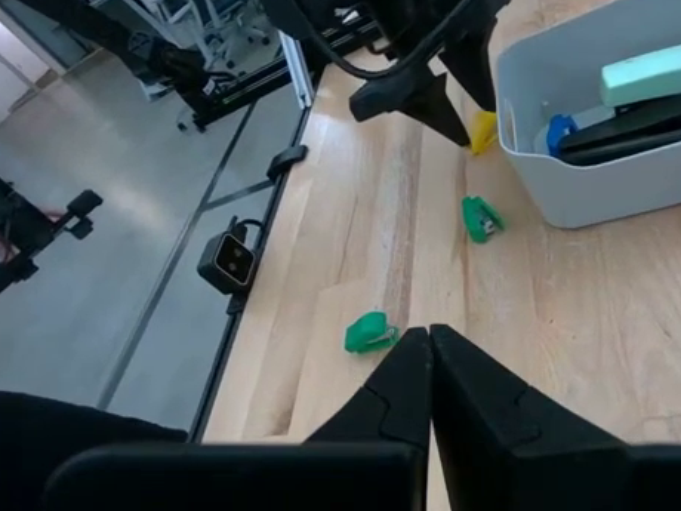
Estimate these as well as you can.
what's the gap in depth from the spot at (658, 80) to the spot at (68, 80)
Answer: The front-to-back separation from the spot at (658, 80) back to the spot at (68, 80) is 5.08 m.
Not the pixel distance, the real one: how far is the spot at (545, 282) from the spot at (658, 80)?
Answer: In the real scene, the spot at (545, 282) and the spot at (658, 80) are separated by 0.15 m, point to point.
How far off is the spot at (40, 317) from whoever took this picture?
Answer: Seen from the camera, the spot at (40, 317) lies at a depth of 3.04 m.
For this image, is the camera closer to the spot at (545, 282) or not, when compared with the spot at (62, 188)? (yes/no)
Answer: yes
